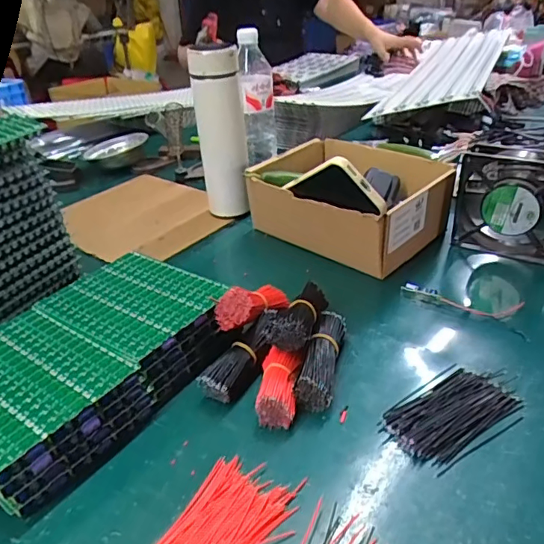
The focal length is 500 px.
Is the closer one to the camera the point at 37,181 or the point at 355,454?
the point at 355,454

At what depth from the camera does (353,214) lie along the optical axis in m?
0.539

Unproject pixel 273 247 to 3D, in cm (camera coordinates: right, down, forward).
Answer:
(0.1, -3.2, 66.1)

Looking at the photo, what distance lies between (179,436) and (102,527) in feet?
0.280

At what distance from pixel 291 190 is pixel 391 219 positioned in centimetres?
12.7

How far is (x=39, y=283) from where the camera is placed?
0.530 m

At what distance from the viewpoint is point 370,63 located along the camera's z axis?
4.816ft

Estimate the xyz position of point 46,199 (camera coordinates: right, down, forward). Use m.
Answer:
(-0.238, -0.076, 0.524)

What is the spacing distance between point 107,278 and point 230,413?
195 mm

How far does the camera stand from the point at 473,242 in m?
0.602

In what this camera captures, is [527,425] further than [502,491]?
Yes

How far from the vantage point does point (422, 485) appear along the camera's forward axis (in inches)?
13.44

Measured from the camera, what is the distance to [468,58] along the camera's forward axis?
1468 mm

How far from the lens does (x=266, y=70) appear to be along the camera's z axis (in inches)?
30.51

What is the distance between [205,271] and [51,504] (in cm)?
32.6

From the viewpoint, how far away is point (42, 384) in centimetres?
37.8

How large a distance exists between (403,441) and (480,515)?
0.228 ft

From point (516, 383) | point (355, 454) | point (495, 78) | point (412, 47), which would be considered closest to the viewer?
point (355, 454)

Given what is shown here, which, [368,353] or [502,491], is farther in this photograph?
[368,353]

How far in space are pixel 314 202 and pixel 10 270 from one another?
12.93 inches

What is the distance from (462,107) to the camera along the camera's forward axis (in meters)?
0.926

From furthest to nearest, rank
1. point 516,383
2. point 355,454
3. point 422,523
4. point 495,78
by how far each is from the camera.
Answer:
point 495,78 > point 516,383 > point 355,454 > point 422,523

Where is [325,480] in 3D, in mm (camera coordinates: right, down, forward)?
(38, 147, 351)
